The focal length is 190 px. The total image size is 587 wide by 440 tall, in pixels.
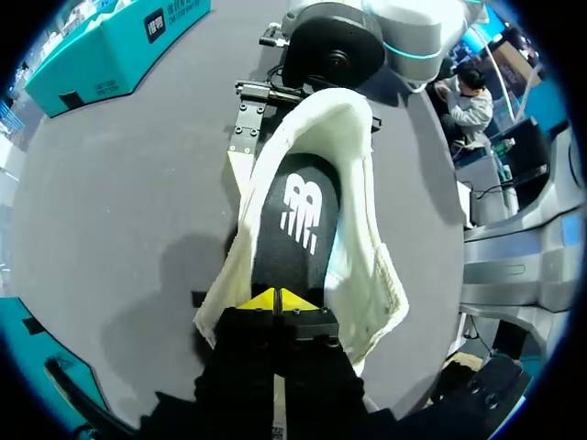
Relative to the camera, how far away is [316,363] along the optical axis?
0.058 metres

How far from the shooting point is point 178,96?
187mm

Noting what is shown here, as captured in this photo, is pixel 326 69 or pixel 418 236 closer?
pixel 326 69

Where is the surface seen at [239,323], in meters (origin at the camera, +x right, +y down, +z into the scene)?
(-0.021, 0.046, 0.076)

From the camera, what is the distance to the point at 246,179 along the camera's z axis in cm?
13.7

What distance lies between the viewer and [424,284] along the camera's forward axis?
219 millimetres

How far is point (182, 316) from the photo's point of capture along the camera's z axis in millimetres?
150

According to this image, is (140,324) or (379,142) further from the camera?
(379,142)

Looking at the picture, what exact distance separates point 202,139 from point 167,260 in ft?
0.430

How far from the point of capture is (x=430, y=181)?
0.257 metres

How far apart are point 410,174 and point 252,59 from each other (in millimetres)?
303

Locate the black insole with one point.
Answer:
[293,221]

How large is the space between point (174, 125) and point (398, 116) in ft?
1.147

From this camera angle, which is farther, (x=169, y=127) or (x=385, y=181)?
(x=385, y=181)

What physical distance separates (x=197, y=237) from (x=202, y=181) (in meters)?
0.056

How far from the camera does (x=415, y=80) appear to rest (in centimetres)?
20.1

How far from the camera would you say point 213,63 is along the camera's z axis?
207mm

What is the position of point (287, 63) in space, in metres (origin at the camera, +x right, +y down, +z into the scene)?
(0.001, -0.124, 0.118)
